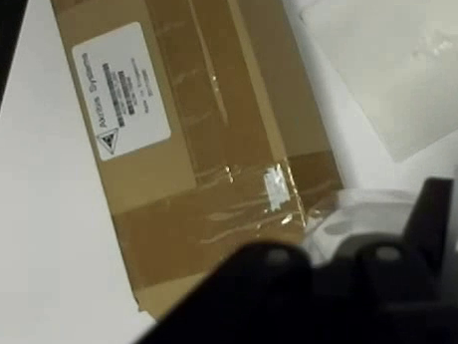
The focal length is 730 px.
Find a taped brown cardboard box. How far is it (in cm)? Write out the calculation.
Location: (192, 87)
Opposite edges: (80, 100), (292, 34)
Size in pixels = sqrt((292 - 80)^2 + (100 - 34)^2) = 222 px
Real size ≈ 13.9 cm
Distance from the camera = focal length * real size / size in pixels = 730 * 13.9 / 222 = 45.7 cm
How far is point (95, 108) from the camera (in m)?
0.454
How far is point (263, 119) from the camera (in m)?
0.431
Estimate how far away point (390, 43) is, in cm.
48.9
